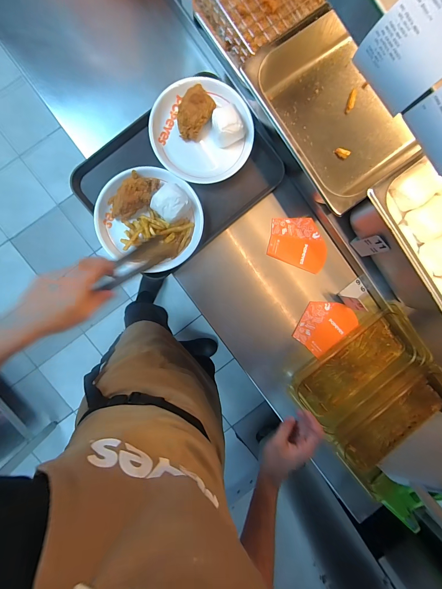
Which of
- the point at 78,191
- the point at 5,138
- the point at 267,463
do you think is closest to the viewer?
the point at 267,463

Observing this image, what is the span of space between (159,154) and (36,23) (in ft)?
1.612

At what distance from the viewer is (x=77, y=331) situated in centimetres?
137.9

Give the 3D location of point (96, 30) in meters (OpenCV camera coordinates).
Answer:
(-0.319, -0.677, 0.692)

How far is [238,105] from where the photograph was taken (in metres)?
0.582

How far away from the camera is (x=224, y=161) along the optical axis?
60.4cm

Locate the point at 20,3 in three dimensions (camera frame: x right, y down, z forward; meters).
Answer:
(-0.473, -0.685, 0.637)

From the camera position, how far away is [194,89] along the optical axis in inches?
22.40

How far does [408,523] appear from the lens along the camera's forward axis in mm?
594

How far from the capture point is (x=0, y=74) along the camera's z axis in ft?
4.030

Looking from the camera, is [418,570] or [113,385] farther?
[418,570]

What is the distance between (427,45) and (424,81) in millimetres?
27

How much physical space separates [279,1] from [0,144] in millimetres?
1357

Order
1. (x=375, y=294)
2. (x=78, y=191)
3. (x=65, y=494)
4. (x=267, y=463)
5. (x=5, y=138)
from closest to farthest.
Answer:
(x=65, y=494) → (x=267, y=463) → (x=78, y=191) → (x=375, y=294) → (x=5, y=138)

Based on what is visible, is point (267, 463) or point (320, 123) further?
point (320, 123)

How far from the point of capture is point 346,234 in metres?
0.625

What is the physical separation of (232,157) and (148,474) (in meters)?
0.599

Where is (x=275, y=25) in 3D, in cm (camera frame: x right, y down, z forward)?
(11.4, -56.7, 56.9)

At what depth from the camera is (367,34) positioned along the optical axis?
266 millimetres

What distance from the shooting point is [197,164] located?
1.975ft

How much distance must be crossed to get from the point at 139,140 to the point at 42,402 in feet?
4.501

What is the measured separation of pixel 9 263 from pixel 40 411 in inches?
29.85

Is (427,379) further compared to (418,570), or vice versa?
(418,570)
